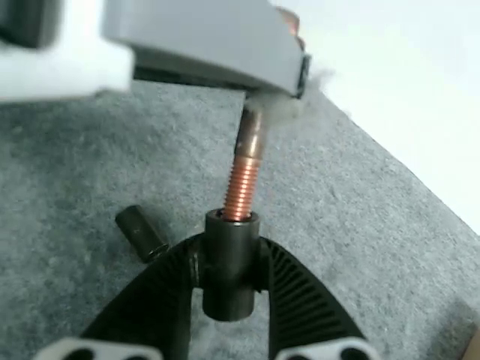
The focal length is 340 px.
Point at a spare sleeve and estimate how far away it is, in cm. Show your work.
Position in the image: (140, 233)
Opposite edges: (129, 241), (150, 226)
Span in pixels = sqrt((150 - 129)**2 + (241 - 226)**2) = 26 px
Real span ~ 1.5 cm
Depth = focal length * real span / span in pixels = 340 * 1.5 / 26 = 19.6 cm
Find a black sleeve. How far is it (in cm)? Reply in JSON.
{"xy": [228, 281], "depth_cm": 11.3}
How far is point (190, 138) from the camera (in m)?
0.29
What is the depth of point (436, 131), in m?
0.42
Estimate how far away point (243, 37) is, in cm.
7.0
